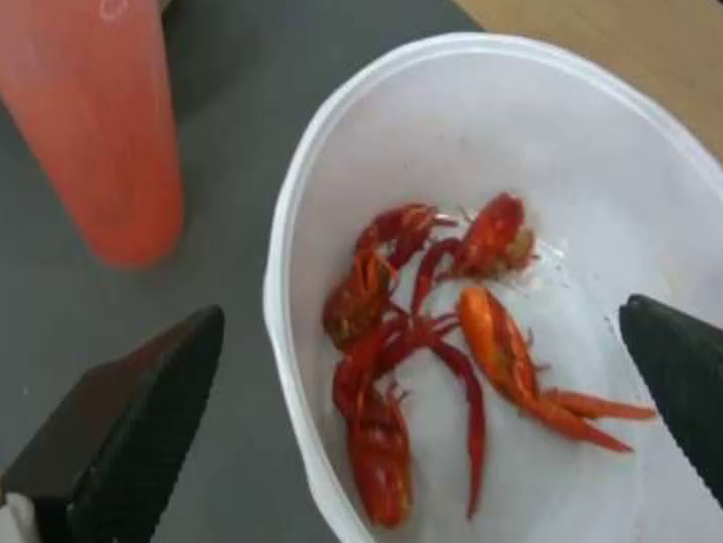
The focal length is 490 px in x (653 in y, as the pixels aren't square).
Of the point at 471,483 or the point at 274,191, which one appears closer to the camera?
the point at 471,483

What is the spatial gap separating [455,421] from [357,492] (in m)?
0.064

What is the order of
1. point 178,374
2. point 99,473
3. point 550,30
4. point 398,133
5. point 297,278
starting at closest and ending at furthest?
point 99,473, point 178,374, point 297,278, point 398,133, point 550,30

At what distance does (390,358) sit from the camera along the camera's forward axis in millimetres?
278

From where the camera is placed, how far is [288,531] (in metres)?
0.243

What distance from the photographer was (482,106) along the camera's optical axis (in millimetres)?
282

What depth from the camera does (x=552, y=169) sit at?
29.7 cm

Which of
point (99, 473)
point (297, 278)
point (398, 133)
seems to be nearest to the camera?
point (99, 473)

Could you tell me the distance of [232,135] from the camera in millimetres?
338

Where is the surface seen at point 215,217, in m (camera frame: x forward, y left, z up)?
(0.309, 0.090, 0.025)

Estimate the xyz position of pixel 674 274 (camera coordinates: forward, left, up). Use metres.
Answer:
(0.268, -0.176, -0.001)

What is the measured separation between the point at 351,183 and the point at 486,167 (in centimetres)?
9.4

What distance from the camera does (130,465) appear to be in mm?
85

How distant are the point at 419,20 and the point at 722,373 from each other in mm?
376

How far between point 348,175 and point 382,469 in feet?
0.368

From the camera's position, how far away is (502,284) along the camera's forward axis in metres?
0.317

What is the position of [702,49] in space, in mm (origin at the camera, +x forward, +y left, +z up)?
(474, -342, 167)

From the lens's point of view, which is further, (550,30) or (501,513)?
(550,30)

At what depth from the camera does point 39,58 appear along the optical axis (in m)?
0.177

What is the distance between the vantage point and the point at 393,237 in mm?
301

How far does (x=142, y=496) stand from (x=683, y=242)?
0.923 ft

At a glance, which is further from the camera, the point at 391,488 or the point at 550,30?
the point at 550,30

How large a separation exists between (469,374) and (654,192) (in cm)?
13.0
